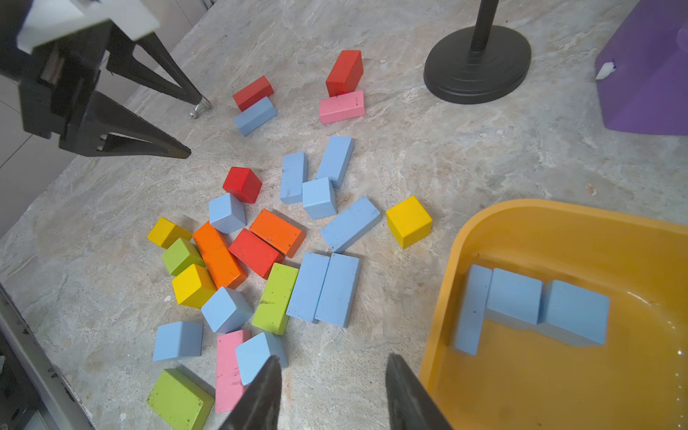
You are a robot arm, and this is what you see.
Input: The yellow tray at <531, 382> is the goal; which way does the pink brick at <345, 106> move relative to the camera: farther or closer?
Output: closer
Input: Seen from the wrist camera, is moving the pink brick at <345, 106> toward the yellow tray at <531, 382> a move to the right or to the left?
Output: right
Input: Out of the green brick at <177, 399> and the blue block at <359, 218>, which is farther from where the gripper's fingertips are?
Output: green brick
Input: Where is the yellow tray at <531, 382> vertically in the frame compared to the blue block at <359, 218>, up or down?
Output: down
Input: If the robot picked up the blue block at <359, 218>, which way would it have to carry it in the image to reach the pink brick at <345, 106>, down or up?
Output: up
